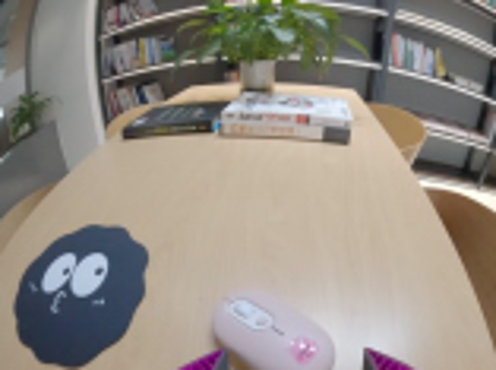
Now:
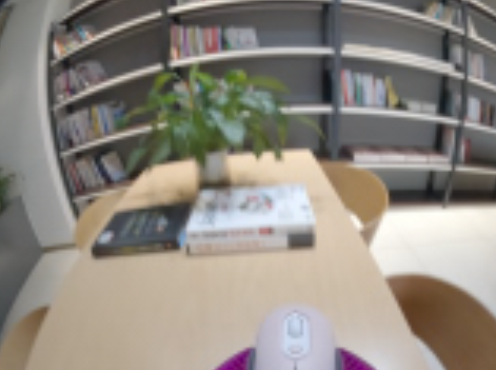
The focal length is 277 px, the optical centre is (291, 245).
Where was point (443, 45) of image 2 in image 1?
[495, 33]
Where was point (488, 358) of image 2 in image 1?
out of view
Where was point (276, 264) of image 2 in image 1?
[308, 149]
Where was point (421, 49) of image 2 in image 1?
[473, 30]
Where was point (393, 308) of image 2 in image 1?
[425, 202]
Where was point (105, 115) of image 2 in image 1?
[153, 47]
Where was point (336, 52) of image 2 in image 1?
[390, 15]
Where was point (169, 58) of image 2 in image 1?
[224, 0]
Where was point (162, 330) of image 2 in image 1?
[176, 184]
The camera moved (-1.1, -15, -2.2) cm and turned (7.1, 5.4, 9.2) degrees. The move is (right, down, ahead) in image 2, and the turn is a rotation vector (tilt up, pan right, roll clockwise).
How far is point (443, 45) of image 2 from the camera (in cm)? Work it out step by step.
In image 1: (495, 33)
Lens distortion: too large to triangulate
Estimated depth ≈ 160.5 cm
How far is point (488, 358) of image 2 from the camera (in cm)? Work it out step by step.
In image 1: out of view, so can't triangulate
Estimated depth ≈ 38.1 cm
